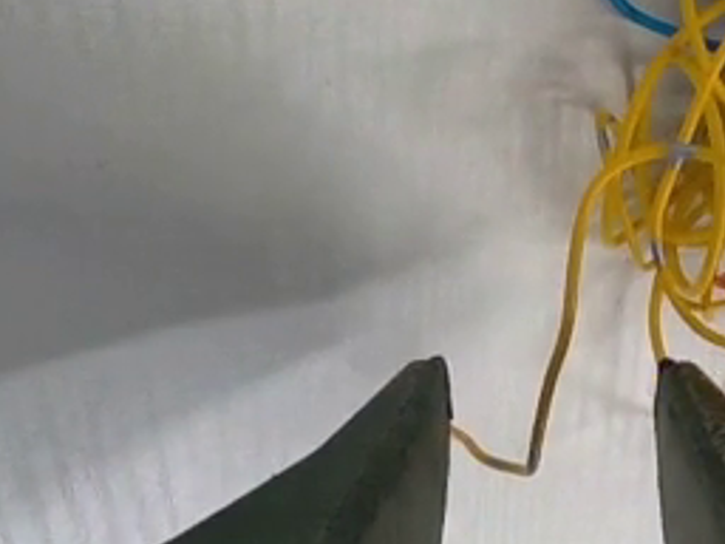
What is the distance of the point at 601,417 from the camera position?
195 millimetres

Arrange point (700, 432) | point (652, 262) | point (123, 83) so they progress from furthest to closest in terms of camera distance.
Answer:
point (652, 262), point (123, 83), point (700, 432)

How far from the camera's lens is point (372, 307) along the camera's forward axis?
160 mm

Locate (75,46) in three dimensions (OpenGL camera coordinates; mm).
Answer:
(-30, 24, -126)

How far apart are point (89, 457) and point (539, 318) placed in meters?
0.071

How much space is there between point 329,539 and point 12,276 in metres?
0.061

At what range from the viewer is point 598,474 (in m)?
0.202

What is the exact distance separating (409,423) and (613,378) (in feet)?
0.281

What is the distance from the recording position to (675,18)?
16.6 centimetres

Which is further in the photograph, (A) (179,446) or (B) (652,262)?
(B) (652,262)

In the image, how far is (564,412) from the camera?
190 mm

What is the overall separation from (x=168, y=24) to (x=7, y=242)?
3.0 cm

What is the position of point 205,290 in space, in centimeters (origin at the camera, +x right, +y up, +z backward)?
(-1.9, -0.2, -14.5)

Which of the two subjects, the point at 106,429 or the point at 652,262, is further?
the point at 652,262

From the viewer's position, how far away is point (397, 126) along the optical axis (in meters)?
0.150

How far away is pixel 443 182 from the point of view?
0.157 meters

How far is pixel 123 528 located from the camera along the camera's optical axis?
153 mm

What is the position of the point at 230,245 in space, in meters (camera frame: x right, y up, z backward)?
(-0.016, 0.003, -0.144)

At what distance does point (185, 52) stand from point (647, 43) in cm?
7.3

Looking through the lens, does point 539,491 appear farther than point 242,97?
Yes

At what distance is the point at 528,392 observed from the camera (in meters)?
0.183

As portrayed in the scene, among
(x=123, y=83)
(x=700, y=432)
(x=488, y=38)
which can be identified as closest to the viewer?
(x=700, y=432)

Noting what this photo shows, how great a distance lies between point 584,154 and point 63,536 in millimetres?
90
